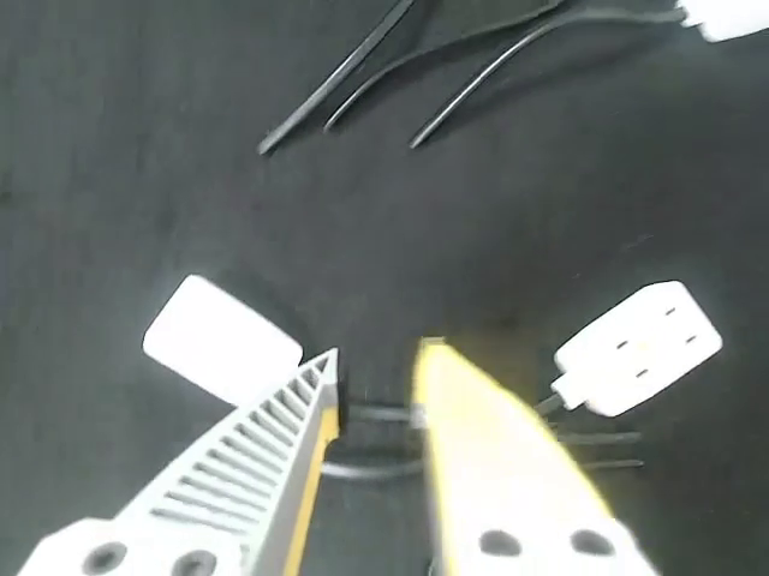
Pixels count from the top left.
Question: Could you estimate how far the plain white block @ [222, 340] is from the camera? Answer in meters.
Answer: 0.198 meters

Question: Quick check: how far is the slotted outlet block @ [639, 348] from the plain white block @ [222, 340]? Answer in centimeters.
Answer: 14.6 centimeters

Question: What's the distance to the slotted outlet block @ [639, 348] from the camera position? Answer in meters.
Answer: 0.188 meters

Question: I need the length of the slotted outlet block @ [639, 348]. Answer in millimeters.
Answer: 56 millimeters

